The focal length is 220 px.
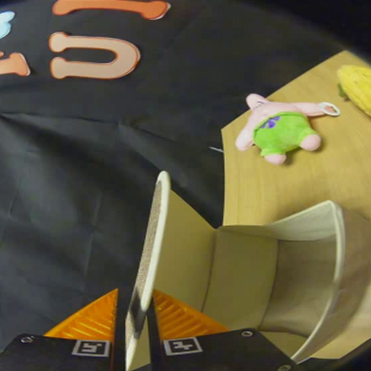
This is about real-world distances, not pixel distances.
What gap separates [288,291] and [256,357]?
0.326m

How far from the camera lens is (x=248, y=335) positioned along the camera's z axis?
0.229 feet

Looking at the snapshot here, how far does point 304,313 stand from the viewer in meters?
0.260

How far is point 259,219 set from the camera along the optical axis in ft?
1.564

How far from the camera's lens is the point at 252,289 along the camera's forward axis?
0.302 metres

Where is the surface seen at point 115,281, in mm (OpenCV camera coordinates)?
(-237, 391, 680)

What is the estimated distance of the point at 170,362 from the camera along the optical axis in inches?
2.09

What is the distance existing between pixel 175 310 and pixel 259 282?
0.879 feet

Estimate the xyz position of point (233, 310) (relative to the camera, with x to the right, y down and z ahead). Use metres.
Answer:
(0.082, 0.200, 0.269)

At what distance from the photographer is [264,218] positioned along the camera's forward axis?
0.465 metres

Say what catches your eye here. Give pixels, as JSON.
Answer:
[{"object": "pale storage box", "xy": [327, 265]}]

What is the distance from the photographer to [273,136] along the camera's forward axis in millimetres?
389

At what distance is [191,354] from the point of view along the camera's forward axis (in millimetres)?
59
